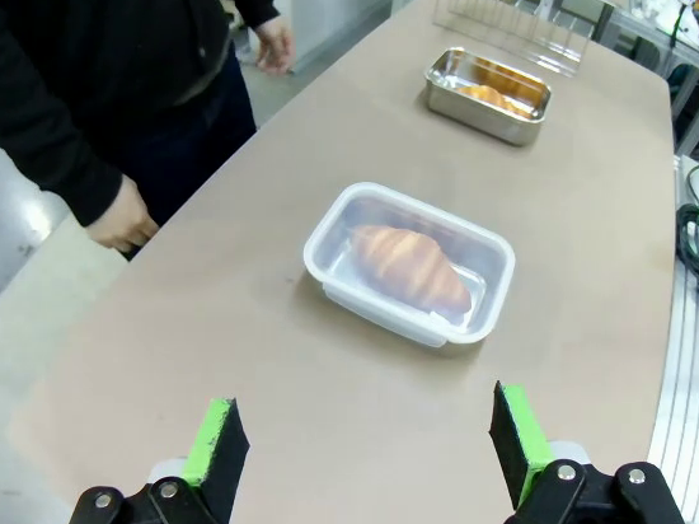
Depth to the spot at column 356, row 468, please.
Answer: 0.377 m
Depth to the spot at column 320, row 176, please.
Answer: 0.568 m
Depth to the spot at column 468, row 144, please.
Answer: 0.621 m
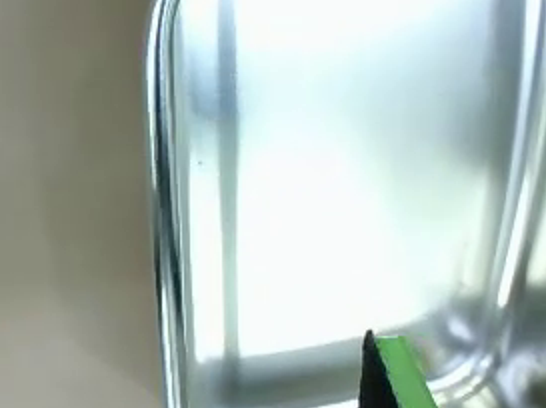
Depth to the spot at column 511, row 111, please.
Answer: 0.200 m
Depth to the spot at column 511, row 197, please.
Answer: 0.213 m
Depth to the spot at column 29, row 377, please.
Answer: 0.198 m
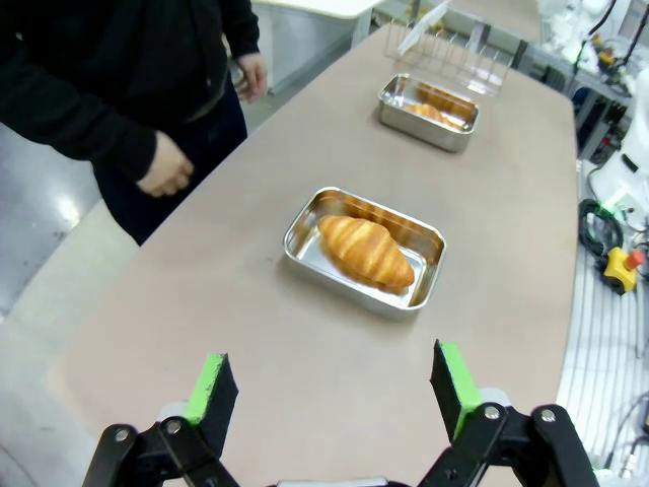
Depth to the spot at column 273, row 365, please.
Answer: 0.403 m
Depth to the spot at column 390, row 332, please.
Answer: 0.436 m
Depth to the spot at column 583, row 410, please.
Answer: 0.506 m
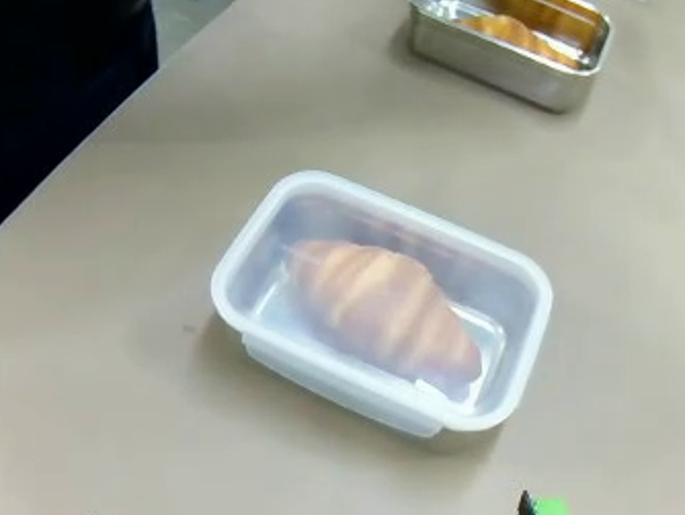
Depth to the spot at column 489, row 491, please.
Answer: 0.430 m
Depth to the spot at column 255, row 128, please.
Answer: 0.594 m
Depth to the spot at column 48, row 466, please.
Answer: 0.403 m
